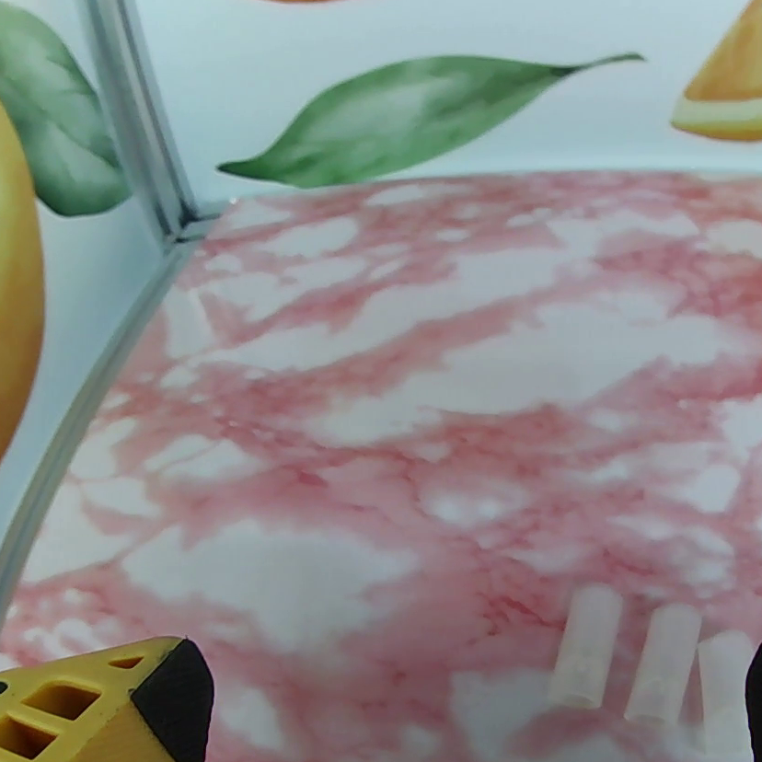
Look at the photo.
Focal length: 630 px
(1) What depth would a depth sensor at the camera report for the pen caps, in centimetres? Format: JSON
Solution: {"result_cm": 16.8}
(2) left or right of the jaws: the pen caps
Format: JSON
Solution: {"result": "right"}
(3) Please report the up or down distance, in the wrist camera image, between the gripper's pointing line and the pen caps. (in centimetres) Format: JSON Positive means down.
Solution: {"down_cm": 6.9}
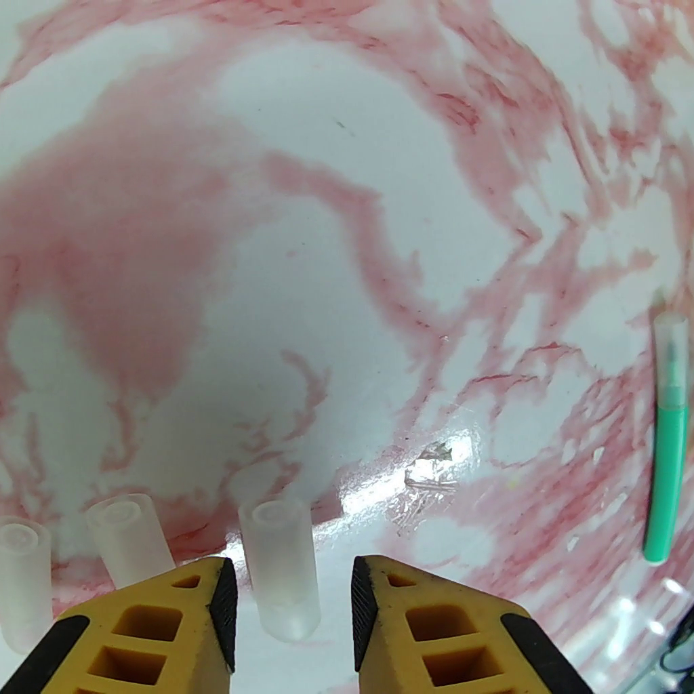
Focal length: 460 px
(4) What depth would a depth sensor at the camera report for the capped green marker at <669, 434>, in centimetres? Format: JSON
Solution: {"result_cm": 13.1}
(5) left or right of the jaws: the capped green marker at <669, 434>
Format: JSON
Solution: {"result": "right"}
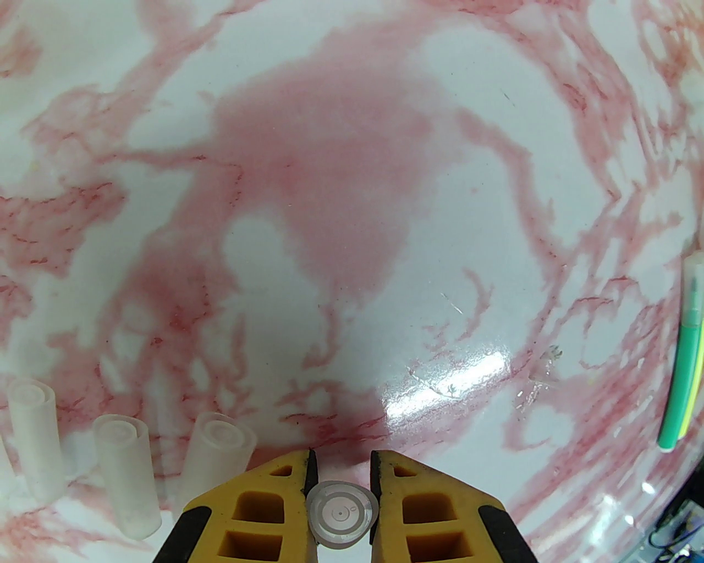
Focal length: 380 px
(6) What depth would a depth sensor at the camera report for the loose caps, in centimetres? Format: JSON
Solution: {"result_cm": 8.1}
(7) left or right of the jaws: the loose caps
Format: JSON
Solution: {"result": "left"}
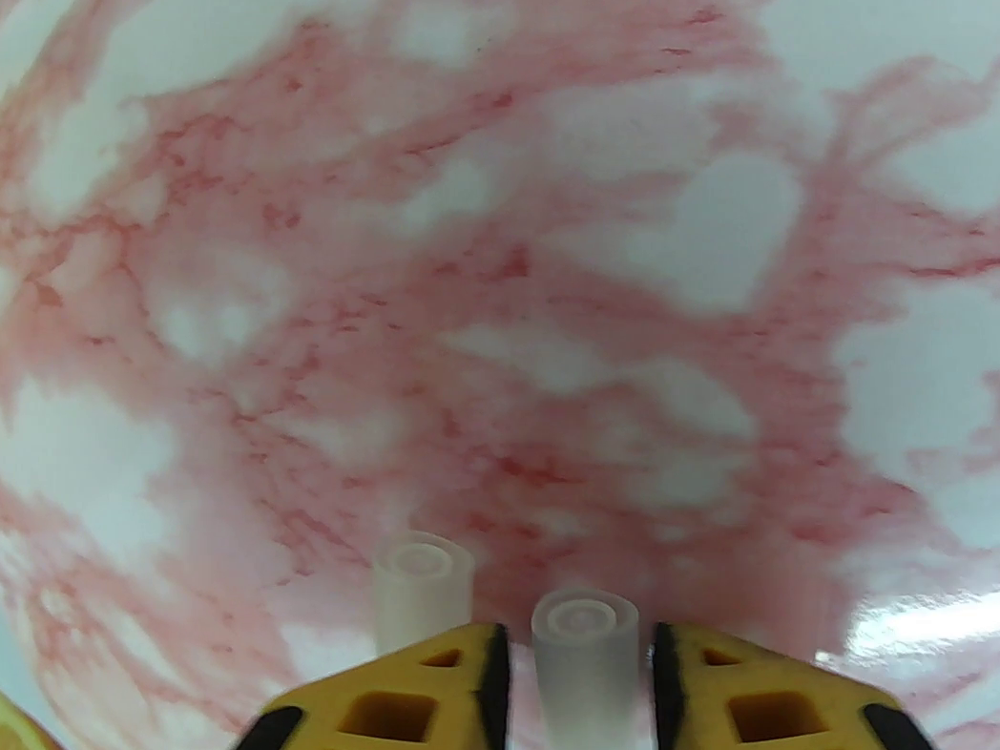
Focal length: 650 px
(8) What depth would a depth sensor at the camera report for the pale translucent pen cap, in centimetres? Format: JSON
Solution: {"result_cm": 8.8}
